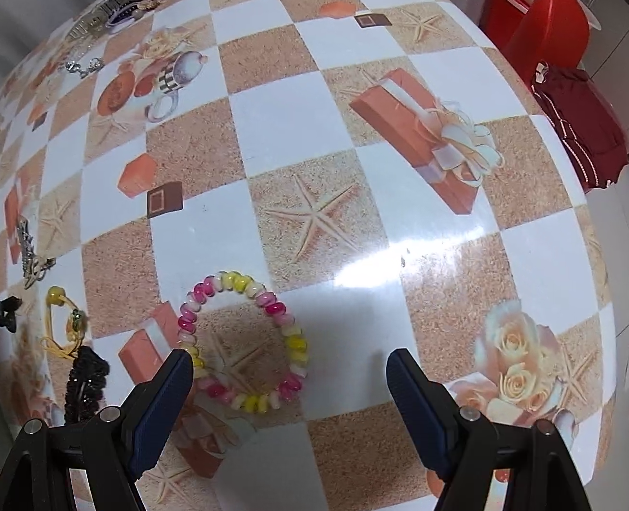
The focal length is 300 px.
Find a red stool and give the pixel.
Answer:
(547, 19)

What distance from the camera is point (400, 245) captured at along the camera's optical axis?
146 millimetres

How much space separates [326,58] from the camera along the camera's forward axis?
0.17 m

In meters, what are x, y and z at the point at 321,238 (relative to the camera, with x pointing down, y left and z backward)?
(-0.009, -0.004, -0.149)

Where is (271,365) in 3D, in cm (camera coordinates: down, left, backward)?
(5.4, 2.1, -13.9)

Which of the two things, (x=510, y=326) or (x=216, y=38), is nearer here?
(x=510, y=326)

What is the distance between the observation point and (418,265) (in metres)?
0.14

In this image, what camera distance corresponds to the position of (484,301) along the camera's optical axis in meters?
0.14

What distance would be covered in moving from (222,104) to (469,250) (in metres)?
0.17

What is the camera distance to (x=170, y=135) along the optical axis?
170 mm

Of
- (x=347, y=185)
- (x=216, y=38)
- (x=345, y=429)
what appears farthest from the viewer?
(x=216, y=38)

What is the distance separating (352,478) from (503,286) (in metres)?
0.13

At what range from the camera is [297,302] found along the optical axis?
14.4 centimetres

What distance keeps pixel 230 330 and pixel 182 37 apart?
0.25 meters

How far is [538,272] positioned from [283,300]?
143 millimetres

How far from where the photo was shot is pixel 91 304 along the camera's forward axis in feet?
0.50

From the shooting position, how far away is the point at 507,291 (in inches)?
5.28

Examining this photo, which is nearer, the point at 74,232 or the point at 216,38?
the point at 74,232
